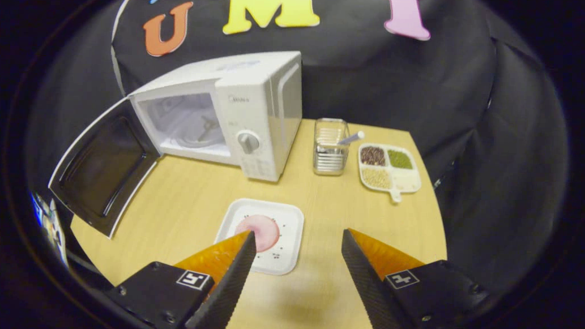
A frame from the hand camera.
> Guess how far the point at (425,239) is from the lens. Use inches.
approx. 10.3 inches
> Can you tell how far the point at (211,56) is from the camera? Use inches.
approx. 19.9 inches
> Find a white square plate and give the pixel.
(283,239)
